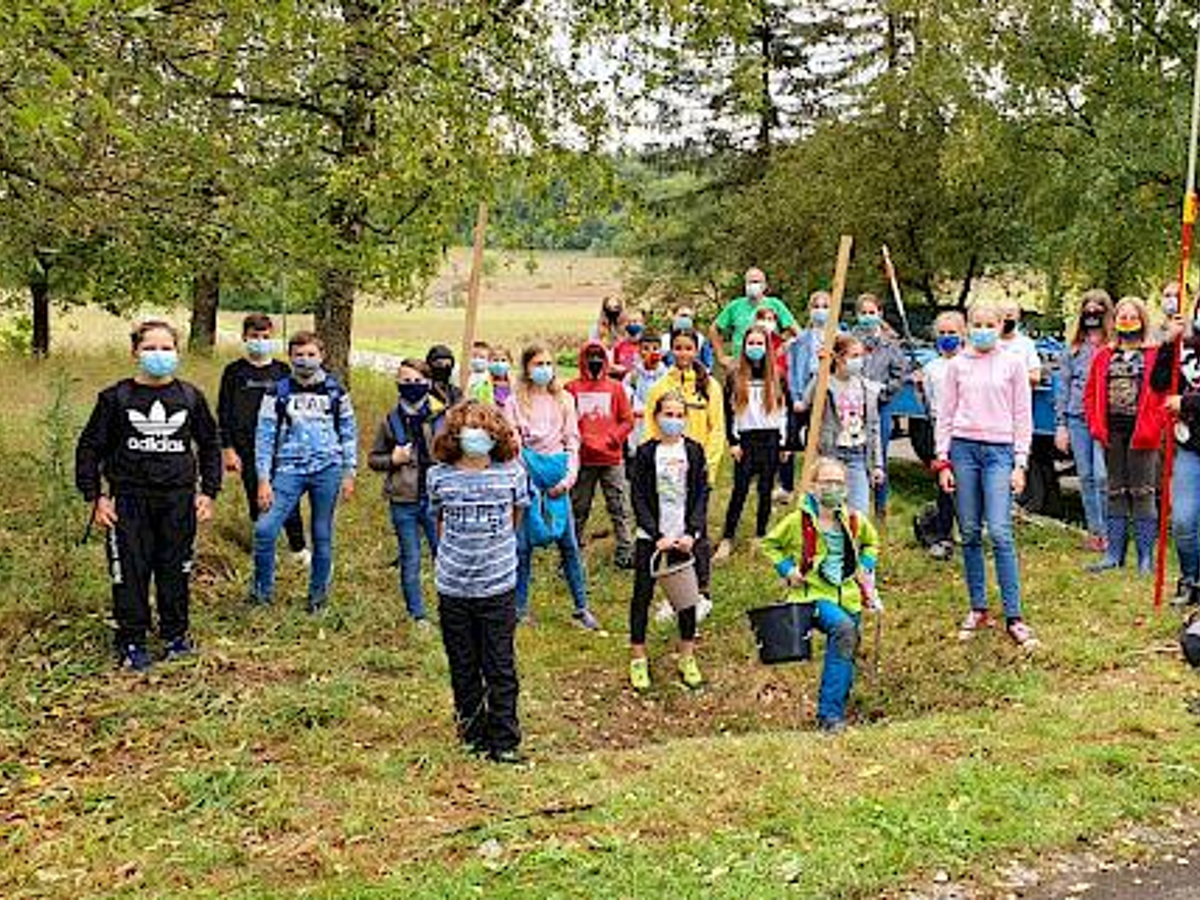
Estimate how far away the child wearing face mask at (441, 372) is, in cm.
798.8
